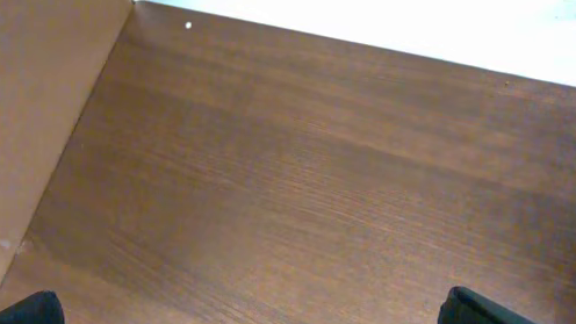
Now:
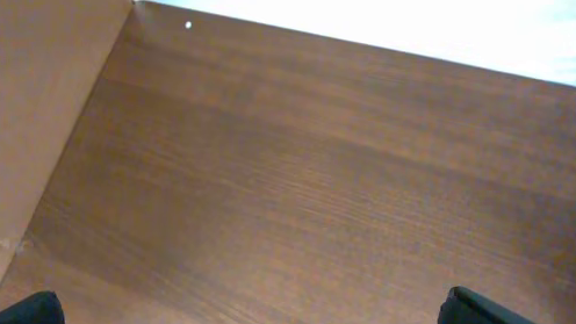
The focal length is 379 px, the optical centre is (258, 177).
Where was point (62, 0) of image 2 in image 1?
[62, 0]
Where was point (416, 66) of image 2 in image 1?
[416, 67]
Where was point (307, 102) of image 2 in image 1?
[307, 103]
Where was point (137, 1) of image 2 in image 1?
[137, 1]
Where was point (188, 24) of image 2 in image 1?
[188, 25]
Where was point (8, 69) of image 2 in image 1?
[8, 69]
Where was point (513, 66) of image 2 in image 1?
[514, 67]
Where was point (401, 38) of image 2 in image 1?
[401, 39]
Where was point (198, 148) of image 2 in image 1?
[198, 148]
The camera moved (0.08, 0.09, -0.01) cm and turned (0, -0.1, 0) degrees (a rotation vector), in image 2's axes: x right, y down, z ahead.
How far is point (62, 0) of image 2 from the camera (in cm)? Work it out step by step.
In image 1: (62, 0)
Lens distortion: small
With the camera's turn undone = (62, 0) rotated by (0, 0.1, 0) degrees = (63, 0)
Parallax in x = 63 - 62 = 1 px, too small to triangulate
Estimated depth ≈ 49.2 cm
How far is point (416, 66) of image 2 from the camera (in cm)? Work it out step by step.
In image 1: (416, 67)
Lens distortion: small
With the camera's turn undone = (416, 67) rotated by (0, 0.1, 0) degrees = (417, 67)
Parallax in x = 417 - 416 = 1 px, too small to triangulate
Estimated depth ≈ 51.4 cm
